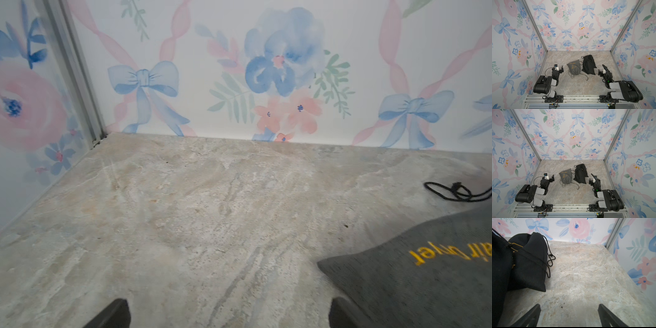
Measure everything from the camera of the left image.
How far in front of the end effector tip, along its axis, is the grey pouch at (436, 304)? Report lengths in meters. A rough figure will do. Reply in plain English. The remaining forward travel before the fingers are even with the grey pouch at (436, 304) is 0.03 meters.
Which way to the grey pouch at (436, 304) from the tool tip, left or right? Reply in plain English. The lateral correction needed for the grey pouch at (436, 304) is to the right.
